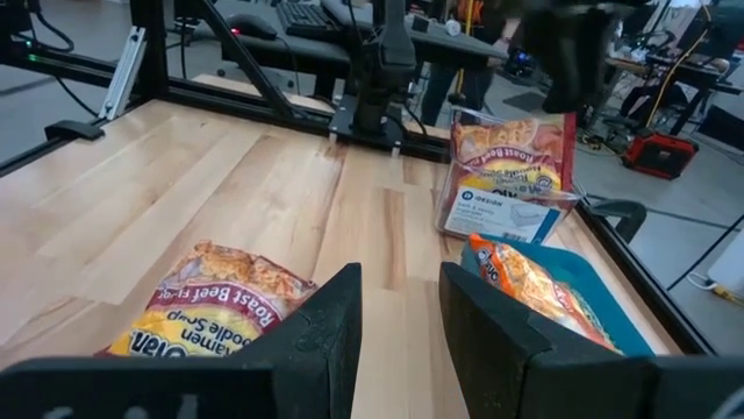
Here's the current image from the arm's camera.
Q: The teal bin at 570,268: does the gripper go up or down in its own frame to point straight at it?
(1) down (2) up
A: (1) down
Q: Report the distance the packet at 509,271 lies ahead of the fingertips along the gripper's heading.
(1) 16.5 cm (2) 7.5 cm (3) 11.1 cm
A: (1) 16.5 cm
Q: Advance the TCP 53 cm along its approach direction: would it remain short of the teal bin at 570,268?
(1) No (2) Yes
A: (1) No
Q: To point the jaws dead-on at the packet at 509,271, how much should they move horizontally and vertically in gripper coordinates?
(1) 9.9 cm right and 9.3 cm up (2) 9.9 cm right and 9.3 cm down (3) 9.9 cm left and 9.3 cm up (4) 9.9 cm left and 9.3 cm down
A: (2) 9.9 cm right and 9.3 cm down
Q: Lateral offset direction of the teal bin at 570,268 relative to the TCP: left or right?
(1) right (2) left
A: (1) right
